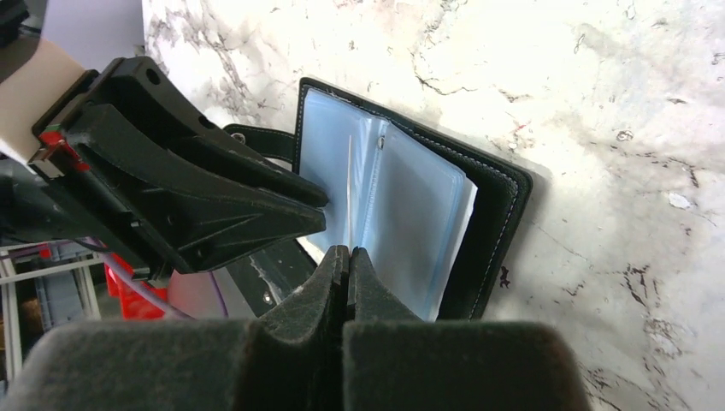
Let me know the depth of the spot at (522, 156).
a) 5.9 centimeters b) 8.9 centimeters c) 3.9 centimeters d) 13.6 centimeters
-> d)
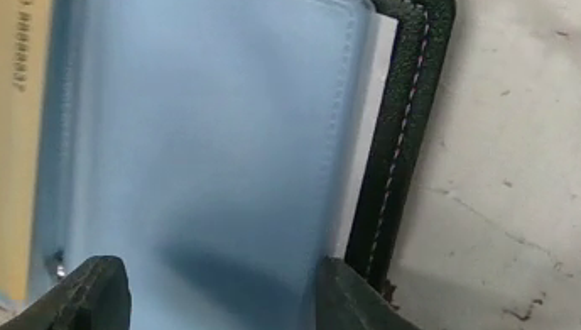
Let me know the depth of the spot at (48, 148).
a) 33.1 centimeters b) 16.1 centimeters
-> b)
